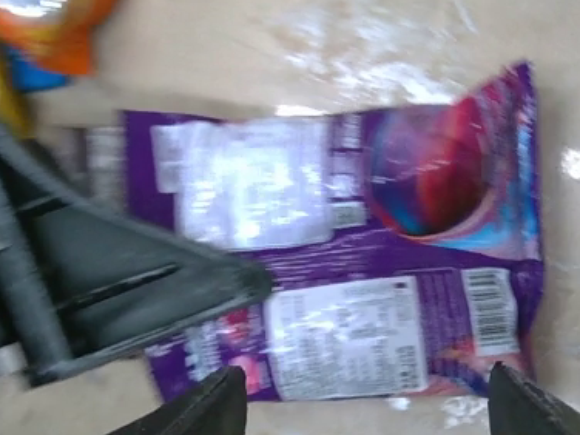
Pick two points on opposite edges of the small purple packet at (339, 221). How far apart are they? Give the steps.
Physical span ≈ 11.2 cm
Endpoints: (327, 116), (361, 395)
Span in the image = √((361 - 327)² + (395 - 116)²) = 281 px
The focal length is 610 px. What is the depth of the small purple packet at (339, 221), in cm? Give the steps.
Distance from the camera = focal length × physical span / span in the image = 610 × 11.2 / 281 = 24.3 cm
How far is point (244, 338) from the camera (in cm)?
24.4
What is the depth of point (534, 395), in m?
0.12
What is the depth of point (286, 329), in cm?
23.9
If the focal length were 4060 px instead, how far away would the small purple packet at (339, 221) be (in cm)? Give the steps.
Distance from the camera = focal length × physical span / span in the image = 4060 × 11.2 / 281 = 161.8 cm
